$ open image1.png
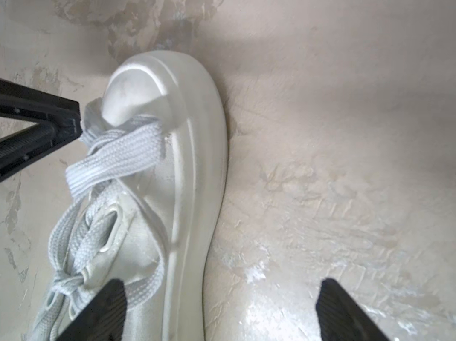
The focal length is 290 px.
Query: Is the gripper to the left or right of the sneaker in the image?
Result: right
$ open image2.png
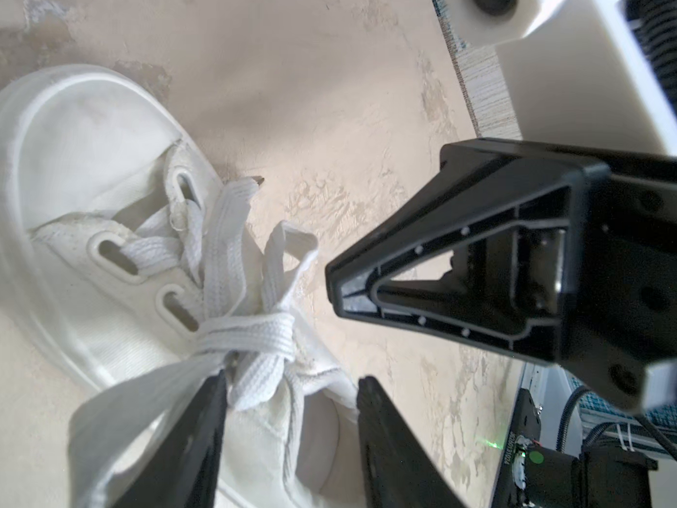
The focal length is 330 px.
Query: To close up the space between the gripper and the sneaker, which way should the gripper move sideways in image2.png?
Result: left
